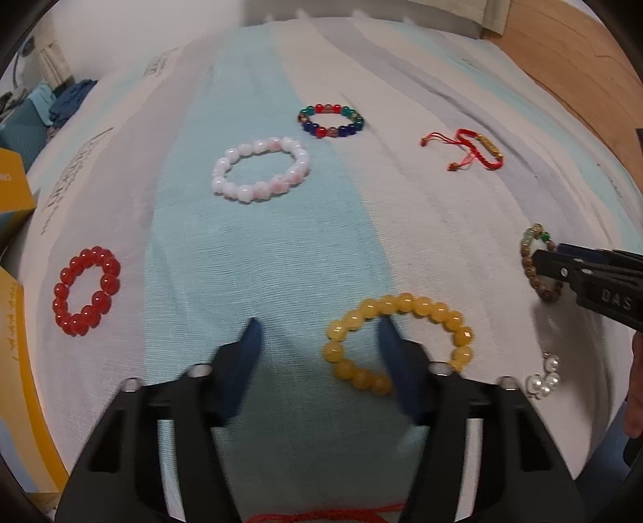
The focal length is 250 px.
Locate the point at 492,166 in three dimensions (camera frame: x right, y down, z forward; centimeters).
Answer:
(15.9, -9.0, 17.3)

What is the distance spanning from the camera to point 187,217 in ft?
0.483

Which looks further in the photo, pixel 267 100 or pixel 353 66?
pixel 353 66

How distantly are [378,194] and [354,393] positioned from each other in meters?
0.119

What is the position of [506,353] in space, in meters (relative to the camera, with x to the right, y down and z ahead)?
(0.106, 0.051, 0.104)

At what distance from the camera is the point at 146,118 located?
0.258 meters

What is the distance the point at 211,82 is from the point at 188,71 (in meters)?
0.199

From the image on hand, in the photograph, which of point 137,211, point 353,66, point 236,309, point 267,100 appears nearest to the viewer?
point 236,309

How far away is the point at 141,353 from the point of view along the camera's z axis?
10.4 centimetres

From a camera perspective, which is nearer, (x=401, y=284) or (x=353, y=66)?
(x=401, y=284)

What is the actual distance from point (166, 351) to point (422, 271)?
145 millimetres

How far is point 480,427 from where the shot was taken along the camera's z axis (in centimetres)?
8.6

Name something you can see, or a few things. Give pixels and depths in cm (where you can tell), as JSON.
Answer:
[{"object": "striped bedspread", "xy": [281, 250], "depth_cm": 13.4}, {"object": "yellow bead bracelet", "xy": [405, 302]}, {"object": "red bead bracelet", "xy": [87, 292]}, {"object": "white bead bracelet", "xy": [261, 169]}, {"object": "multicoloured bracelet", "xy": [332, 121]}]

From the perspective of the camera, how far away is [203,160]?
179 millimetres

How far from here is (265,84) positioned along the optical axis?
274 millimetres

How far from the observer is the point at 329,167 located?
0.168 metres

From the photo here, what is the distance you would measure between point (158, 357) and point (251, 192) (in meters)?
0.114

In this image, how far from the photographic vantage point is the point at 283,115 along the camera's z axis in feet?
0.711
